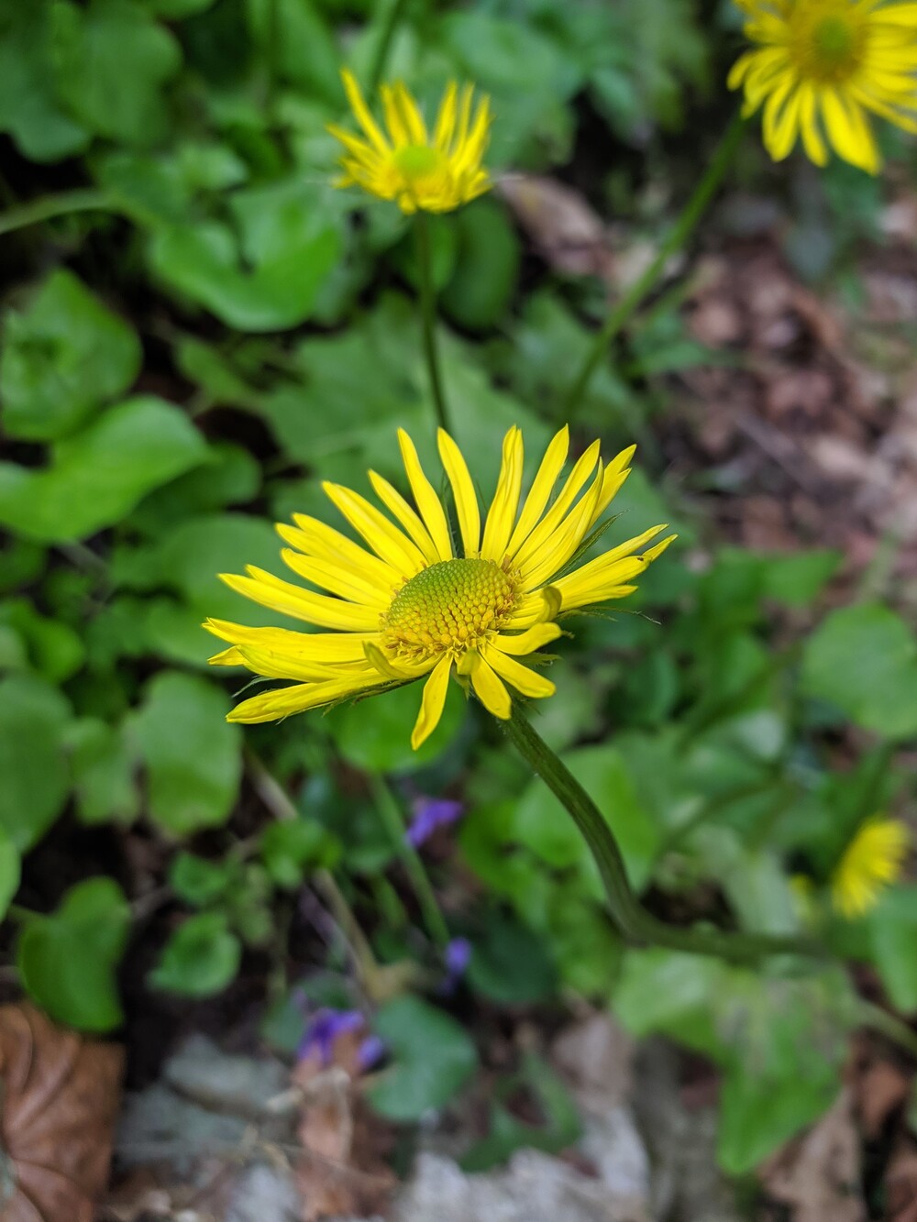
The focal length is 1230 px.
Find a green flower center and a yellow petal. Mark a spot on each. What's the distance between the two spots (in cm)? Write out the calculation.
Green flower center: at (447, 608), depth ≈ 14.0 cm
Yellow petal: at (293, 641), depth ≈ 13.6 cm
Difference in the image plane ≈ 1.7 cm
Depth difference = 14.0 − 13.6 = 0.4 cm
Total distance = √(difference in the image plane² + depth difference²) = √(1.7² + 0.4²) = 1.7 cm
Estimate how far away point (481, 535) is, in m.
0.16
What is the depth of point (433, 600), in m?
0.14
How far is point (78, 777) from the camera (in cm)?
20.4
